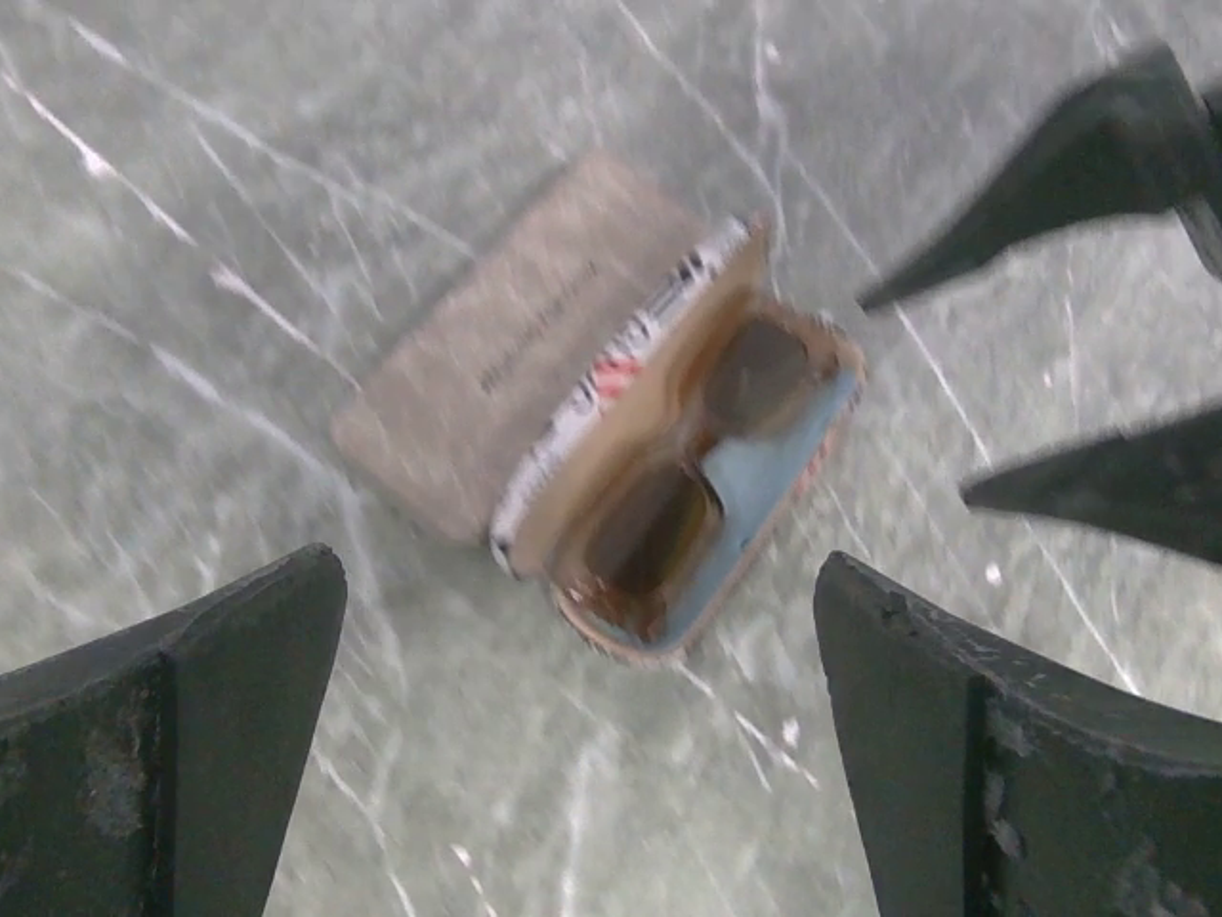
What's the minimum gripper opening that fits around the pouch at (524,405)?
A: 14.6 cm
B: 34.4 cm
C: 22.4 cm
A: 14.6 cm
Find the distance between the pouch at (524,405) and the camera.
A: 42.0 cm
B: 29.8 cm
B: 29.8 cm
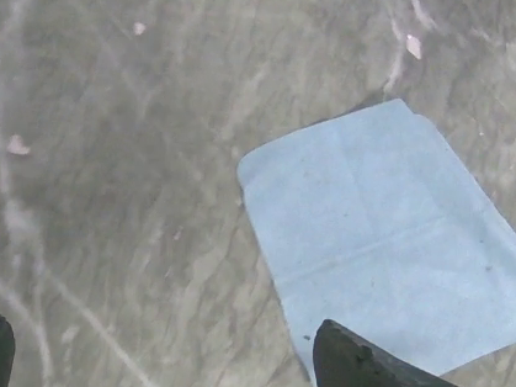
What's the minimum gripper opening that fits around the light blue cloth at (399,259)?
A: 11.9 cm
B: 21.3 cm
A: 11.9 cm
Find the distance between the light blue cloth at (399,259) and the camera.
A: 45.2 cm
B: 25.8 cm
C: 79.2 cm
B: 25.8 cm
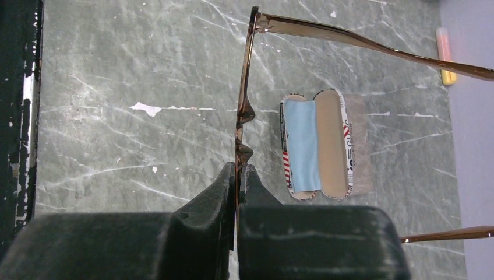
Find the distance between the light blue cloth at (300,125) and the camera.
A: 8.7 cm
B: 18.5 cm
C: 39.3 cm
C: 39.3 cm
